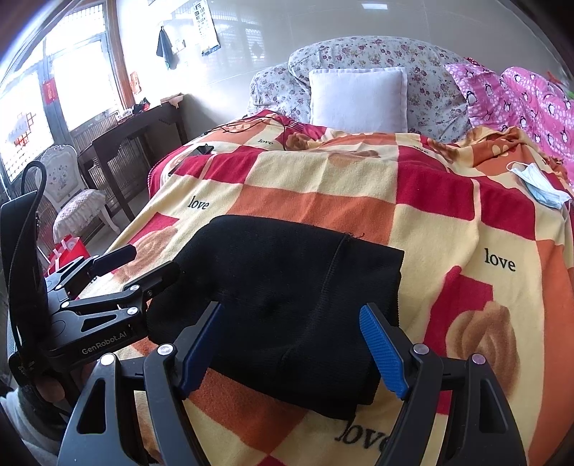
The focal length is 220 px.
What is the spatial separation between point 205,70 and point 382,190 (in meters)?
1.741

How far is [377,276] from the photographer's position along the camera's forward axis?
0.148 metres

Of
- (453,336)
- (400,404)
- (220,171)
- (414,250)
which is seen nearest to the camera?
(400,404)

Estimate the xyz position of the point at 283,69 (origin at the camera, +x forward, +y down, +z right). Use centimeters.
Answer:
(81.5, -85.5, -4.0)

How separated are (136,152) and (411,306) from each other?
278.3 centimetres

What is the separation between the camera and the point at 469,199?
22.4 cm

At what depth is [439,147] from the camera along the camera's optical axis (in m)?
0.483

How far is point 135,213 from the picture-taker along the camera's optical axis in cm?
164.3

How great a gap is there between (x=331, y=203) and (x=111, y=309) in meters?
0.278

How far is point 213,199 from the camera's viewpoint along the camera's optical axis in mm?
372

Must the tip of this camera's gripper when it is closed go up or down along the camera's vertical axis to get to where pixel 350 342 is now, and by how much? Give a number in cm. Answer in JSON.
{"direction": "down", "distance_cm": 2.3}

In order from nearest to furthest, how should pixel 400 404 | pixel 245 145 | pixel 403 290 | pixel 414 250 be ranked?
pixel 400 404 → pixel 403 290 → pixel 414 250 → pixel 245 145

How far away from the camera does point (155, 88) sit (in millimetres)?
1413

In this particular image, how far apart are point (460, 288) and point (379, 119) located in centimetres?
65.6

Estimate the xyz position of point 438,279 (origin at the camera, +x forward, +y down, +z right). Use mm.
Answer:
(188, 33, 151)

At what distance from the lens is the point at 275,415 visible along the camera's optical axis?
0.133 m

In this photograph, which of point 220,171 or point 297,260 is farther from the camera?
point 220,171

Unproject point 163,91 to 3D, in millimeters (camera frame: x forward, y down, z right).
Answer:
(1425, -1451, -1203)

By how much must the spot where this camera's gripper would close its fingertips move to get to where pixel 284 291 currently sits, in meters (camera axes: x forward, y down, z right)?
(0.035, -0.002, -0.006)

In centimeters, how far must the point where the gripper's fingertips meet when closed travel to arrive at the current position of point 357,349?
4.8

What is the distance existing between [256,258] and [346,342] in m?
0.100

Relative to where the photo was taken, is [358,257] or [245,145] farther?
[245,145]

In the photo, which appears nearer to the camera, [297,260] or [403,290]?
[297,260]

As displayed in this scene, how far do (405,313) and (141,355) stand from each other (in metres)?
0.275

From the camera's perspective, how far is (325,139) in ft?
2.250

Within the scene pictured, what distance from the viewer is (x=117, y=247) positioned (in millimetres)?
334

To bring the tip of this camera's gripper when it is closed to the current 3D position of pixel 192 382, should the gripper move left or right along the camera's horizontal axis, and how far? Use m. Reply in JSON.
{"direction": "left", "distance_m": 0.036}
